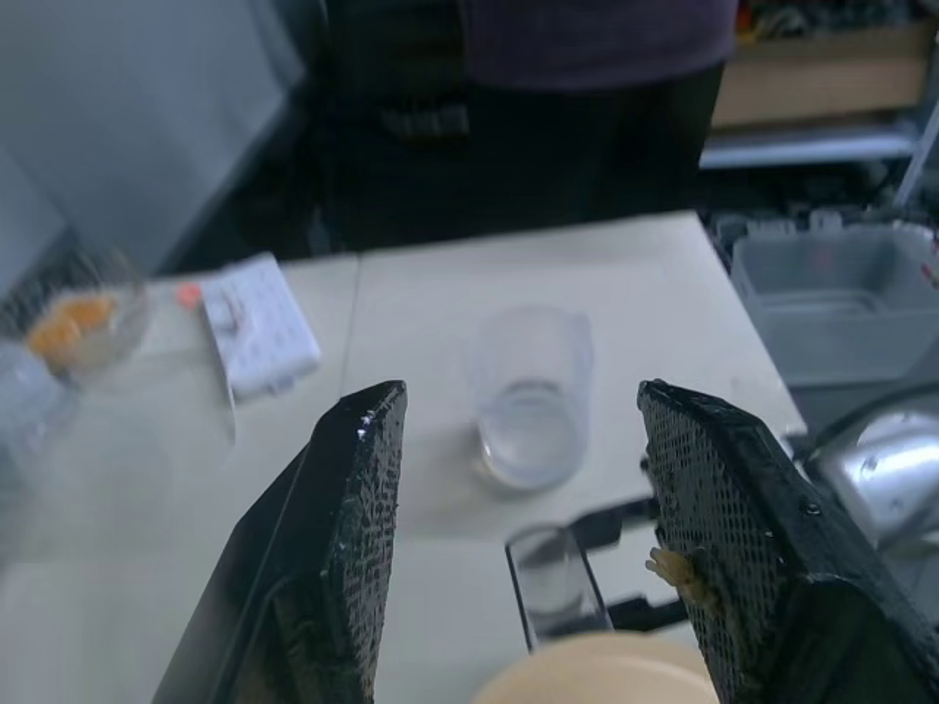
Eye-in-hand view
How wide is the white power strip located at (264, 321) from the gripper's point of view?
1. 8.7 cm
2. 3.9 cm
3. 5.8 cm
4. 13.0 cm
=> 1.
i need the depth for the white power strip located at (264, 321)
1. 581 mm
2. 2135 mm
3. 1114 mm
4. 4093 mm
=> 1.
